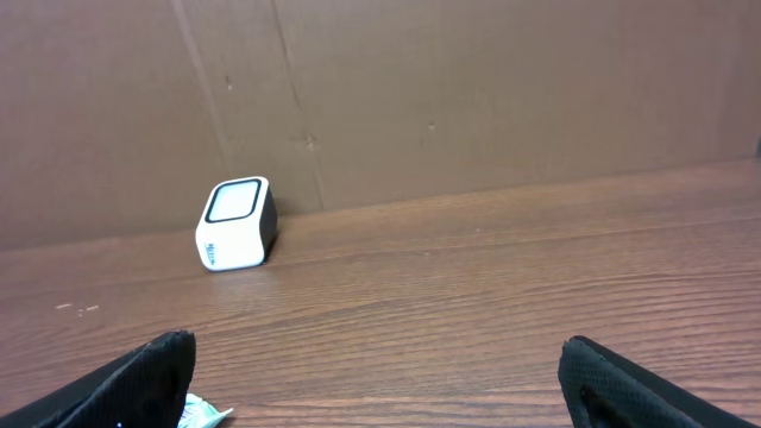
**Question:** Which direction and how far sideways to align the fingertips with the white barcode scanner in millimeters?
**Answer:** left: 187

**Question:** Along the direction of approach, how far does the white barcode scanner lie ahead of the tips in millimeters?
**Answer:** 377

